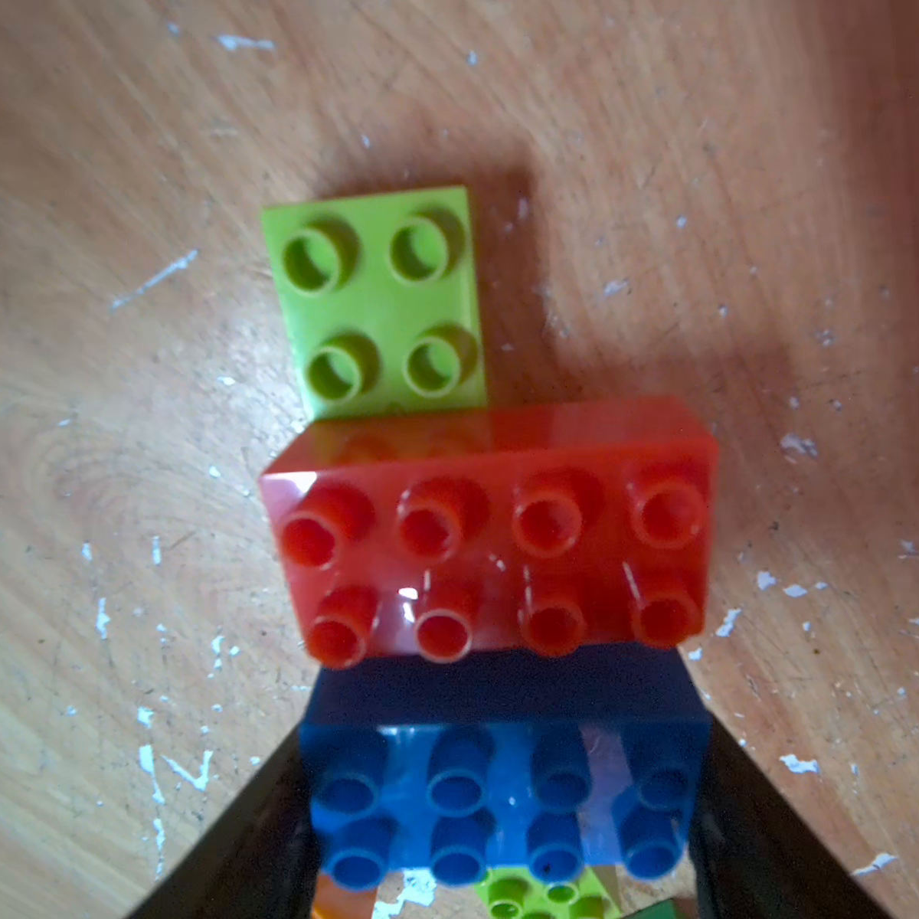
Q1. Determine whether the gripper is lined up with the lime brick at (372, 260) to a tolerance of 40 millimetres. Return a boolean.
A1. false

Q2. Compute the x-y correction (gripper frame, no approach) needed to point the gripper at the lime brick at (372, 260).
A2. 22 millimetres to the left; 77 millimetres up

